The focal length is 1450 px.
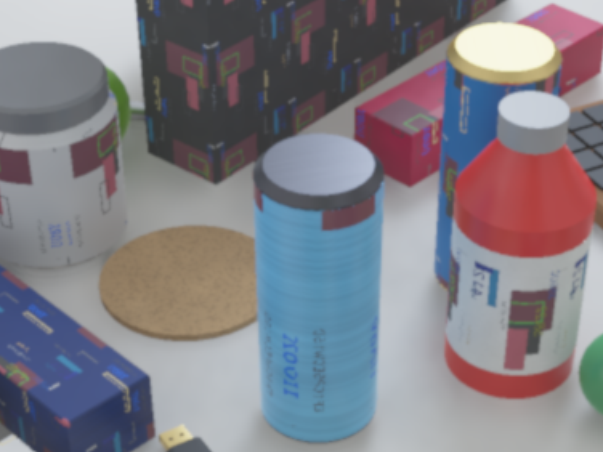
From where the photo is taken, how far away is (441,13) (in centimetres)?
93.3

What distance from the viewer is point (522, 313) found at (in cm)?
63.5

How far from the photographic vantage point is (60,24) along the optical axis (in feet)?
3.171

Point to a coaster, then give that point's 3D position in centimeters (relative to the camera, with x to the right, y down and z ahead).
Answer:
(183, 284), at (-5.9, 3.0, 73.2)

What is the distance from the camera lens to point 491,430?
25.53 inches

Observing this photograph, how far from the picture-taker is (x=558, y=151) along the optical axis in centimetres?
61.3

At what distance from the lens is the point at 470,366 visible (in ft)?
2.180

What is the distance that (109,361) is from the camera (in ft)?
2.076

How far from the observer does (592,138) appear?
2.684 feet
